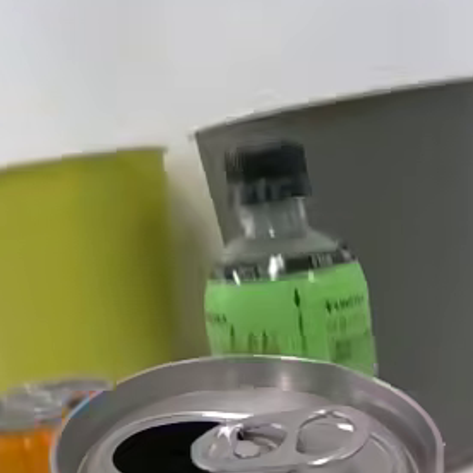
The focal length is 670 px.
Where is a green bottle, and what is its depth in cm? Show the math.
Position in the image: (280, 285)
Endpoints: (220, 257), (353, 257)
Span in pixels = 353 - 220 = 133 px
Physical span ≈ 5.0 cm
Distance = focal length * physical span / span in pixels = 670 * 5.0 / 133 = 25.2 cm
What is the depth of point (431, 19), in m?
0.481
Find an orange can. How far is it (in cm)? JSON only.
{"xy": [14, 441], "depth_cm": 21.7}
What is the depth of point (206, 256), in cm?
59.8
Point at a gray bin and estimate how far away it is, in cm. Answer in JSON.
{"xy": [424, 192], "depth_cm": 35.8}
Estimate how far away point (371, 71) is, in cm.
50.5
